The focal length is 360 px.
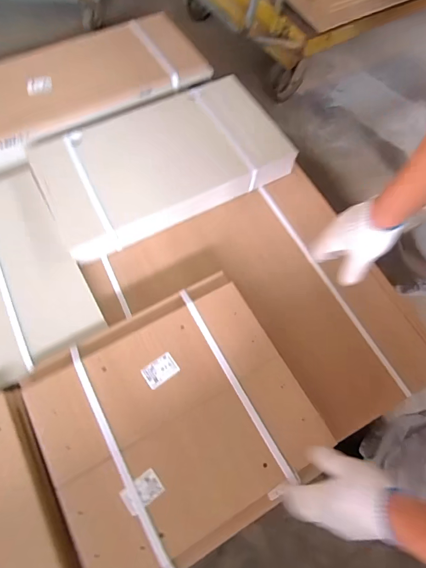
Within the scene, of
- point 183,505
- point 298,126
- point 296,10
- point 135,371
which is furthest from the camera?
point 298,126

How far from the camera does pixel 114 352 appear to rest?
66.1 cm

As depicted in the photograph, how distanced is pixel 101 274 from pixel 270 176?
47.0cm

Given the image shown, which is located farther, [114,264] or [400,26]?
[400,26]

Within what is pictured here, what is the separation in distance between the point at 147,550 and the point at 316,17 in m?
1.504

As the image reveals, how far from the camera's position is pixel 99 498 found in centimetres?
56.7

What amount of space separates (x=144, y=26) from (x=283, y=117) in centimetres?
60.6

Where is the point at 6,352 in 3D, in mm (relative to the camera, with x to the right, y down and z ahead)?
(-408, 135, 712)

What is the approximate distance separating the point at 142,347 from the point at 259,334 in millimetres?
221

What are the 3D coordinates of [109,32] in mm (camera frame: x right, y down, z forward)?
(-290, -709, 1013)

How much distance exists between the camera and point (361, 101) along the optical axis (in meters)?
1.479

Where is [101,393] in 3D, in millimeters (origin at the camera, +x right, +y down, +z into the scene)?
(-197, 193, 634)

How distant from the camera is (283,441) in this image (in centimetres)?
60.9

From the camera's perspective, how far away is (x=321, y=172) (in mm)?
1230

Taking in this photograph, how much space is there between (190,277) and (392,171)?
0.913 metres

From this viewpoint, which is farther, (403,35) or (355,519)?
(403,35)

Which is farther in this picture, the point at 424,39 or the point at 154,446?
the point at 424,39

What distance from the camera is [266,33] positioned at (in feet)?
3.966

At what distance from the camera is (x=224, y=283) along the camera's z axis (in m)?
0.745

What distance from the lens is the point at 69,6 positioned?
1516mm

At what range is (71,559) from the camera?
1.752 ft

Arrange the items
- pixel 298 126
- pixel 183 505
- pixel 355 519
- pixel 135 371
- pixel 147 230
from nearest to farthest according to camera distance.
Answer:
pixel 355 519, pixel 183 505, pixel 135 371, pixel 147 230, pixel 298 126

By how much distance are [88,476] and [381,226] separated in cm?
58.8
